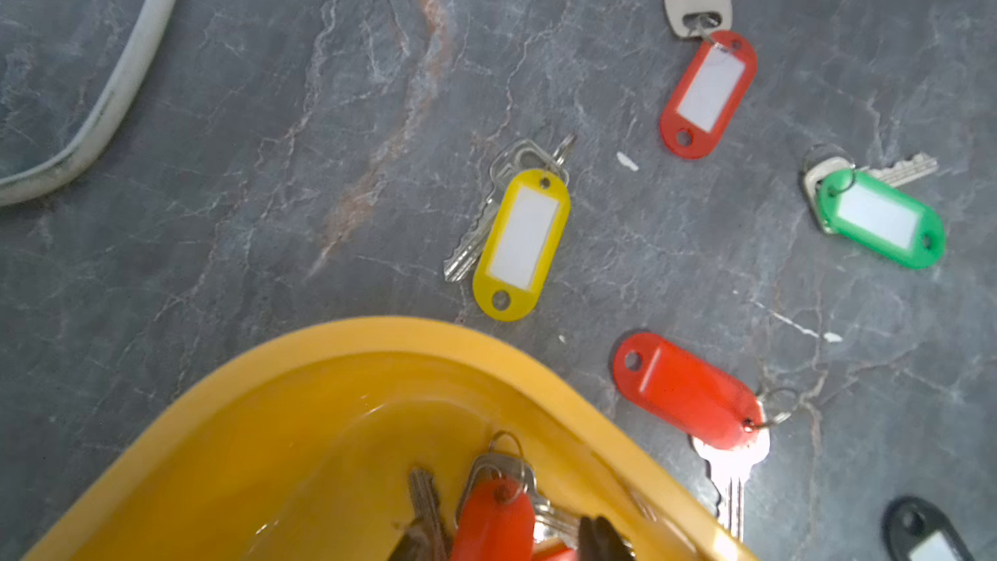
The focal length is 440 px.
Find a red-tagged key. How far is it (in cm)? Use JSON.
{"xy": [667, 381], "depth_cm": 14.2}
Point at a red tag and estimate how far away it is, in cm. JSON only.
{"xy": [711, 90], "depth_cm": 15.9}
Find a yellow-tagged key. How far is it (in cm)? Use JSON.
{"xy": [509, 279], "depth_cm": 14.4}
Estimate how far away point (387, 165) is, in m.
0.149
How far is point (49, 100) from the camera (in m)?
0.144
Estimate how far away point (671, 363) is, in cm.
14.3
